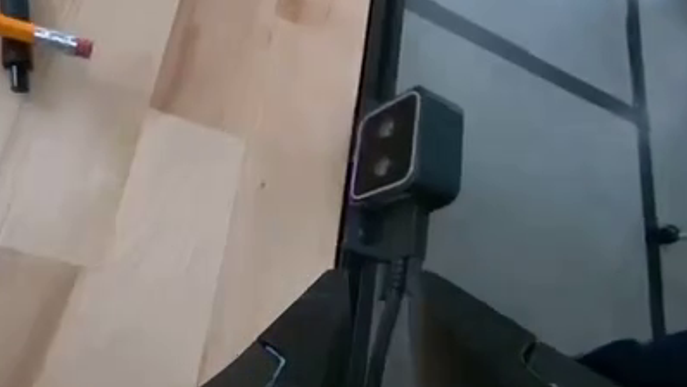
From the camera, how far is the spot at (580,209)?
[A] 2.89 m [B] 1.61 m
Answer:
B
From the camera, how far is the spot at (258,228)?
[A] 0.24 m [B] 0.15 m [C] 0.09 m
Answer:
A
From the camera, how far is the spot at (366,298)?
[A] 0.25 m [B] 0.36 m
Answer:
A
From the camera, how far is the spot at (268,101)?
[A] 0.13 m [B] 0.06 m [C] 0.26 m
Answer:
C
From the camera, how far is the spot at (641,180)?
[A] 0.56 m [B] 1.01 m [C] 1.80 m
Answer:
C
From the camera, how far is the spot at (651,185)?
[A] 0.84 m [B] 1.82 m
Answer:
B
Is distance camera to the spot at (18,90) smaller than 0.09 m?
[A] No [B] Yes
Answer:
A
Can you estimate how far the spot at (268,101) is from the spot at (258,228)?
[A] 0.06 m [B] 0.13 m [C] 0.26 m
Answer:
A
